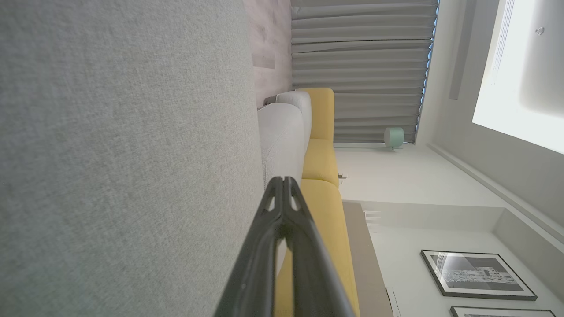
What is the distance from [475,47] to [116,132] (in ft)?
12.448

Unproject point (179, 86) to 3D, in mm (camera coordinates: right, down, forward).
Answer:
(-81, -65, 169)

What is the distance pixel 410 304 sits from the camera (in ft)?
4.525

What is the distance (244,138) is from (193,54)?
5.38 inches

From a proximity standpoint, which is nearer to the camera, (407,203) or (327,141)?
(407,203)

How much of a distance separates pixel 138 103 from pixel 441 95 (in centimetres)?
416.9

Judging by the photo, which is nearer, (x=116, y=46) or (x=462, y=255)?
(x=116, y=46)

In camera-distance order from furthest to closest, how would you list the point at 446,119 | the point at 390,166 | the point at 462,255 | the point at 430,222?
the point at 446,119 > the point at 390,166 > the point at 430,222 > the point at 462,255

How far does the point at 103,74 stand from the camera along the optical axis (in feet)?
0.364

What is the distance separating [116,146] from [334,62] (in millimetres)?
3728

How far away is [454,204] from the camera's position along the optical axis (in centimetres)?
192.1

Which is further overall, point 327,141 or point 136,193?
point 327,141

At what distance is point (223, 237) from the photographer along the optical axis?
0.794 ft

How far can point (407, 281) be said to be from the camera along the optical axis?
1526 millimetres

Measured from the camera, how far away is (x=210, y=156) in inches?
8.41

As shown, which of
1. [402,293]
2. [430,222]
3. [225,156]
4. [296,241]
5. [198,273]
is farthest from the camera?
[430,222]

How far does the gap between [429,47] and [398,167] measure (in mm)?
1915

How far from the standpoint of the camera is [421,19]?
2.940m

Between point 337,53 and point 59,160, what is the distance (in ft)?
12.367

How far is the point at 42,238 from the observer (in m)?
0.087

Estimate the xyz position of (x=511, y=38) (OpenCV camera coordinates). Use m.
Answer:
(2.363, -1.332, 2.044)

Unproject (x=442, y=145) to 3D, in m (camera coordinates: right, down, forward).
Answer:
(2.462, -0.340, 3.227)

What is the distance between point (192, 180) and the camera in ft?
0.608
